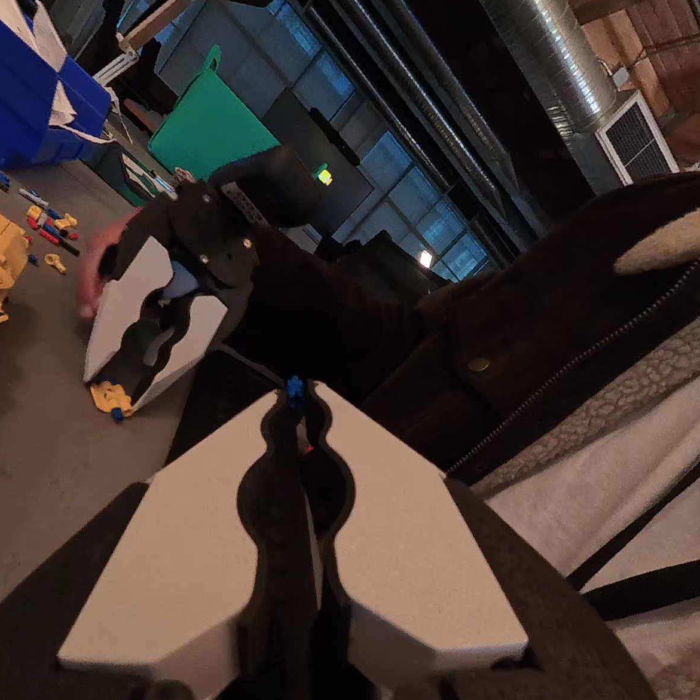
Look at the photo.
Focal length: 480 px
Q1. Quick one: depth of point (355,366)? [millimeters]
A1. approximately 501 millimeters

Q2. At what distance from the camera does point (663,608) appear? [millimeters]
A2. approximately 220 millimeters

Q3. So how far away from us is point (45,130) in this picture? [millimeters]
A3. approximately 442 millimeters

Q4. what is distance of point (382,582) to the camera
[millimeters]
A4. approximately 70 millimeters

